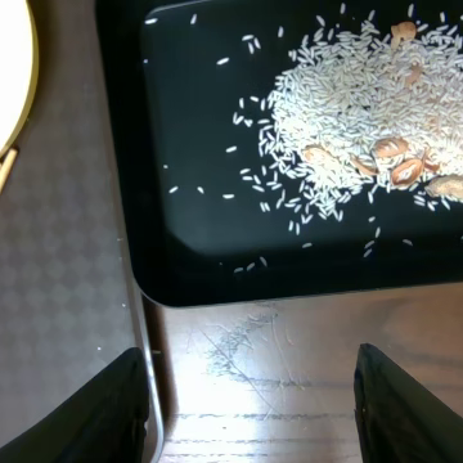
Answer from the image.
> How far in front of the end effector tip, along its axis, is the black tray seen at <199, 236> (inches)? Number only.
6.5
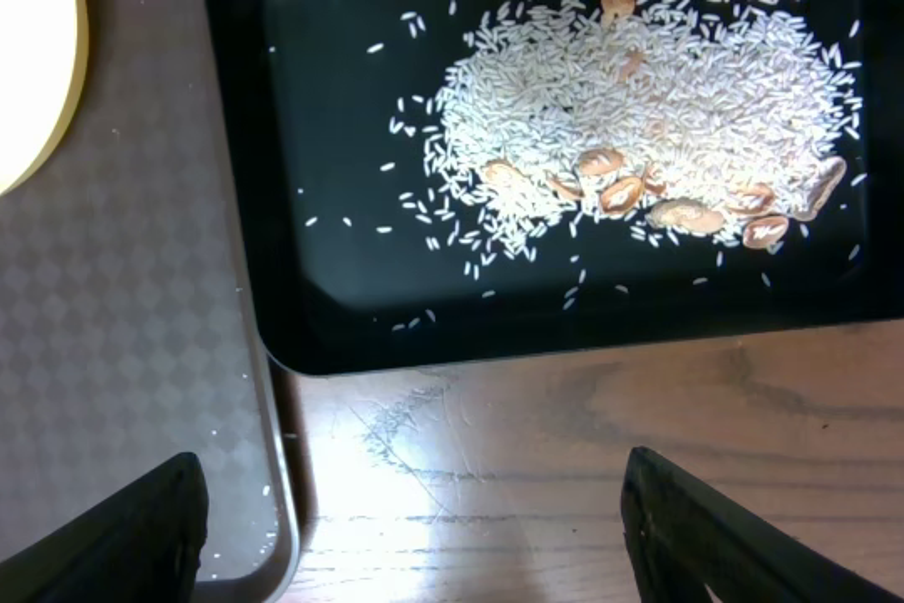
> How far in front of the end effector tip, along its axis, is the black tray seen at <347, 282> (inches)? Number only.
6.5
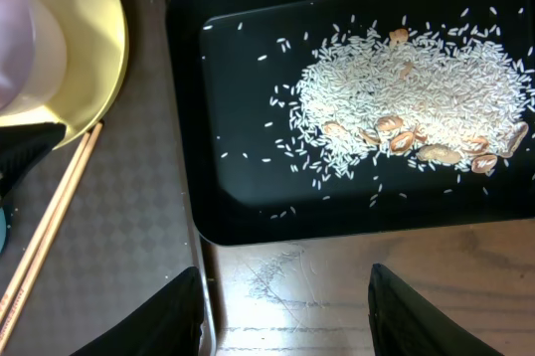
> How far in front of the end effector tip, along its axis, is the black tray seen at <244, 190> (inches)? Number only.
6.5
